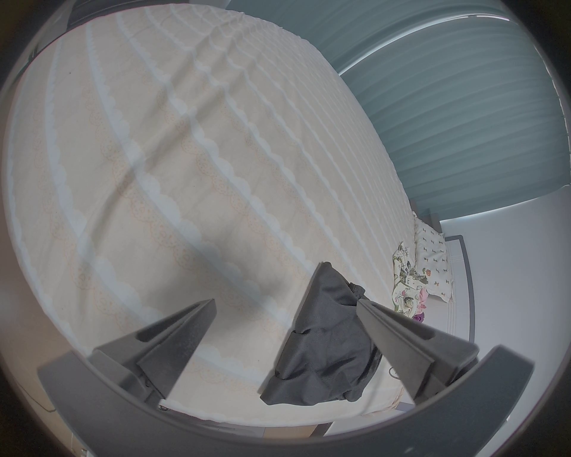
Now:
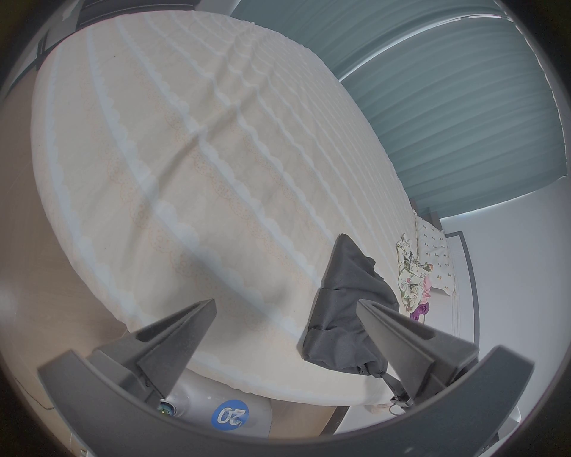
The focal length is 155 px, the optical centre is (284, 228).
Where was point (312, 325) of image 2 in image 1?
[276, 370]
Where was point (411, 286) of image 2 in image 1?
[406, 299]
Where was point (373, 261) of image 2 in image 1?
[359, 288]
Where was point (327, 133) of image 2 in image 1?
[316, 134]
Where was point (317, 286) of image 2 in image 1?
[285, 328]
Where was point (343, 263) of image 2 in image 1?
[320, 301]
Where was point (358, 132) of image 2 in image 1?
[356, 131]
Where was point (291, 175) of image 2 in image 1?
[257, 195]
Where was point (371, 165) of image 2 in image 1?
[368, 168]
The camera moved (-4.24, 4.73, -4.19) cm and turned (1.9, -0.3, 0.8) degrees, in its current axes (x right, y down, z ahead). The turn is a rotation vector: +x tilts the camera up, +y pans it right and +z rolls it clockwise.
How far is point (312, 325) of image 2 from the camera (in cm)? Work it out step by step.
In image 1: (276, 370)
Lens distortion: too large to triangulate
Depth by eye ≈ 17.5 cm
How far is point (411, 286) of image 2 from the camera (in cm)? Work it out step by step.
In image 1: (406, 299)
Lens distortion: too large to triangulate
Depth by eye ≈ 49.0 cm
